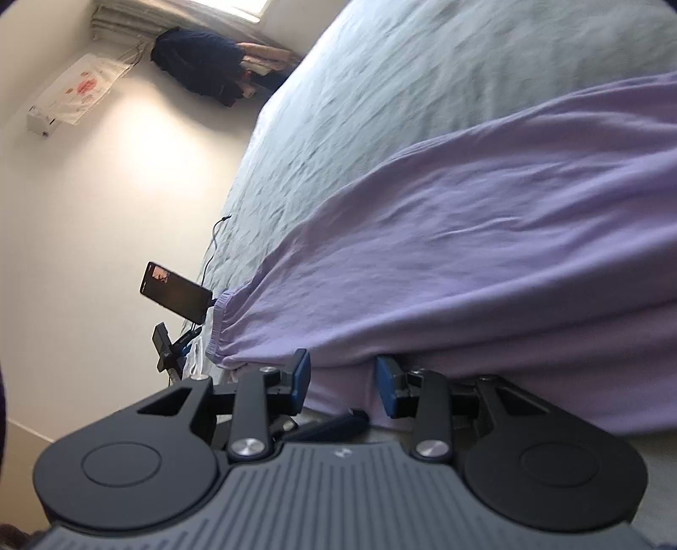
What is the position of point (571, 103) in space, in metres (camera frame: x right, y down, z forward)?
(0.093, -0.071, 0.085)

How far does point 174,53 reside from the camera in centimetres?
180.6

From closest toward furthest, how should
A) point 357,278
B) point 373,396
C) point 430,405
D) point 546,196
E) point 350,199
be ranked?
1. point 430,405
2. point 546,196
3. point 373,396
4. point 357,278
5. point 350,199

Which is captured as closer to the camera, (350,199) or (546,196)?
(546,196)

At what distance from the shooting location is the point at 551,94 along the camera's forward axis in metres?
0.10

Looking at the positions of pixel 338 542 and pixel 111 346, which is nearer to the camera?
pixel 338 542

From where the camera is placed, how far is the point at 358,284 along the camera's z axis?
194mm

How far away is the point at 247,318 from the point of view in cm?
35.5

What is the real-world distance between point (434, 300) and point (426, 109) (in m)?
0.15

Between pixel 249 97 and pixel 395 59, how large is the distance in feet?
8.36

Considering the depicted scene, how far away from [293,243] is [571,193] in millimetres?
251

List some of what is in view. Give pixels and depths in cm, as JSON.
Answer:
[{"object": "stand", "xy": [164, 344], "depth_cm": 75.1}]

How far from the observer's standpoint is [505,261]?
0.348 ft

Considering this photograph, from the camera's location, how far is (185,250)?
1.87 metres

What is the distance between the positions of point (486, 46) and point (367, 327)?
0.20m

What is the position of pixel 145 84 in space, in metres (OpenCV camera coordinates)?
(-1.658, -1.672, 1.901)

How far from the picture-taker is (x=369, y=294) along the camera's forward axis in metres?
0.18

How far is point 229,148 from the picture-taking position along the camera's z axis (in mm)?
2247
